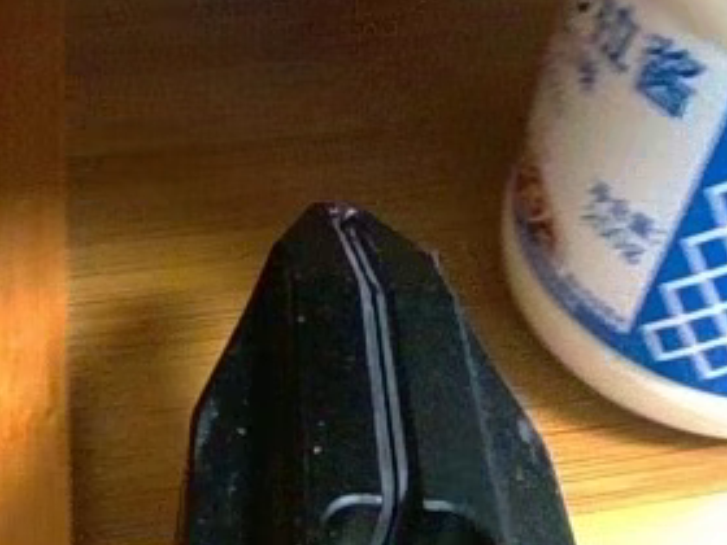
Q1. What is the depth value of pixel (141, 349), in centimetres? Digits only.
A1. 14

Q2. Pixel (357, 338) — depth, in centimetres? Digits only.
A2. 8

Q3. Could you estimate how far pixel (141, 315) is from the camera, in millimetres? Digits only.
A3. 146

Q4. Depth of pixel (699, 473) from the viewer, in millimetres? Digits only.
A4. 132

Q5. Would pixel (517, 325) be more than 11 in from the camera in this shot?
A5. no

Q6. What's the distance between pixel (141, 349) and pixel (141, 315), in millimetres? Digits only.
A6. 6

